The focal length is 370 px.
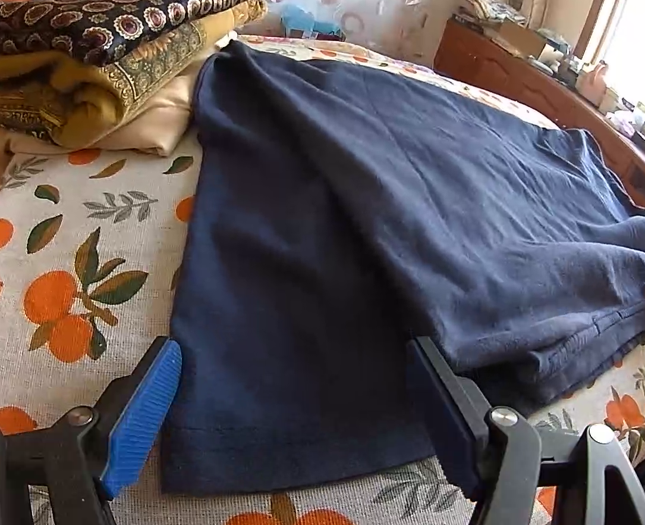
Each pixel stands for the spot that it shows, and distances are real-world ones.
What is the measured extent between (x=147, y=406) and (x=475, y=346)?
0.112m

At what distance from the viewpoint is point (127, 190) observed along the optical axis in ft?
0.543

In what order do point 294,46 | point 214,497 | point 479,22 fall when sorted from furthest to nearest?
1. point 479,22
2. point 294,46
3. point 214,497

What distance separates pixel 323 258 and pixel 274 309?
1.28 inches

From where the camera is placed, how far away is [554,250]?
19.1 cm

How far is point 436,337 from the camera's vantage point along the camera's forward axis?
0.413ft

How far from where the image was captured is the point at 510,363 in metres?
0.133

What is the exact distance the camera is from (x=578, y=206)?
286mm

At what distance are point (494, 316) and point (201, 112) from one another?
190 mm

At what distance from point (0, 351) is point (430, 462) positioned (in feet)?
0.545

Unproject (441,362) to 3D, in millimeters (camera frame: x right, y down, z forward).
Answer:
(33, 28, 96)

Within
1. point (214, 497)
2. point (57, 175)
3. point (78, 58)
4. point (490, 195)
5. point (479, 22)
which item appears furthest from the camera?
point (479, 22)

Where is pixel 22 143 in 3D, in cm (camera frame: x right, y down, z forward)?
(-17.9, -7.1, 15.8)

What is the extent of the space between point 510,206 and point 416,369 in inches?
7.18

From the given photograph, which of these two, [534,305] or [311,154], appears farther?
[311,154]

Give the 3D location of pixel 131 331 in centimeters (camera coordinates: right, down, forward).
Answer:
(-7.0, 2.6, 12.0)

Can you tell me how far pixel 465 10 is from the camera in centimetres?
176.2

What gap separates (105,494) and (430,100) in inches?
13.94

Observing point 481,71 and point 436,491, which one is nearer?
point 436,491

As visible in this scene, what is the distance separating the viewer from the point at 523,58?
144.4cm

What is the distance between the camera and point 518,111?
1.542 feet

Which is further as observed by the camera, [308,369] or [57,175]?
[57,175]

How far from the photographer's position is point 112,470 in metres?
0.057
